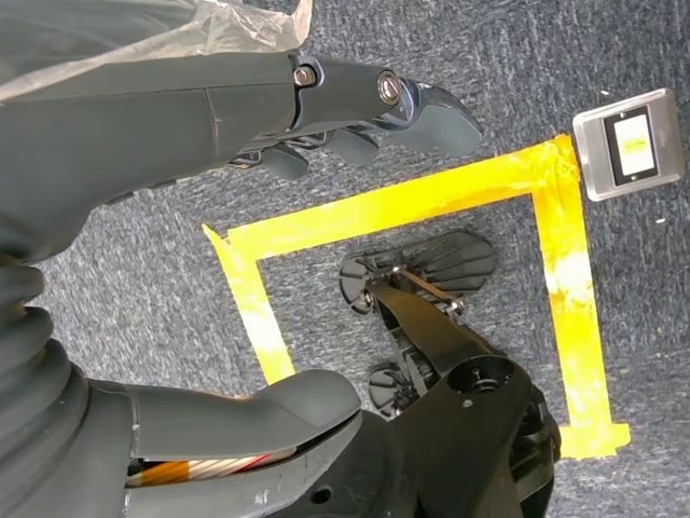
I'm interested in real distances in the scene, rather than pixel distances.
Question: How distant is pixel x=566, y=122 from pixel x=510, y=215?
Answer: 143 mm

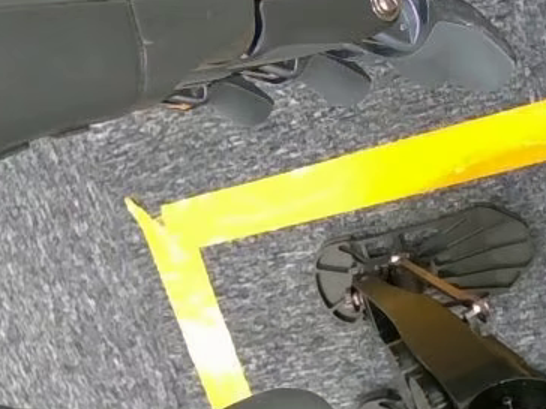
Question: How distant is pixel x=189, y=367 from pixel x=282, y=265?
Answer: 203 mm

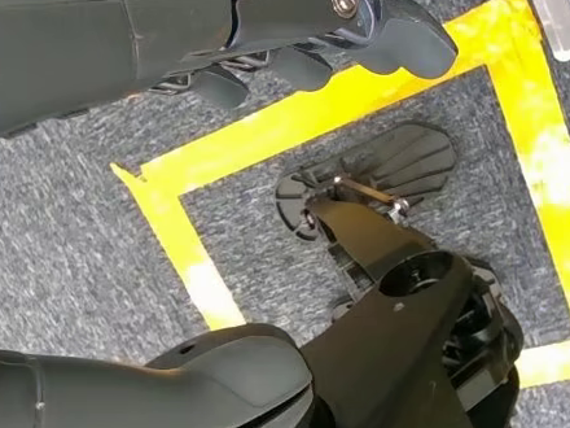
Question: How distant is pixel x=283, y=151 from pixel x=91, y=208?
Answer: 318 mm

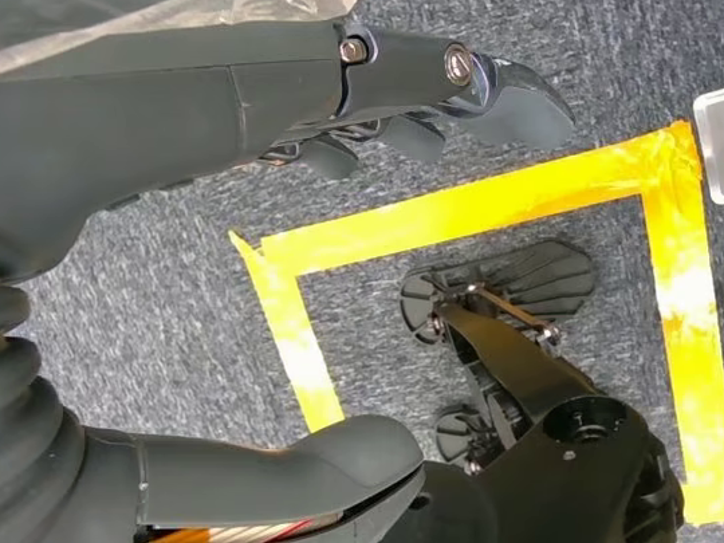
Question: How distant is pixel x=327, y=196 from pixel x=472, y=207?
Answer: 188 mm

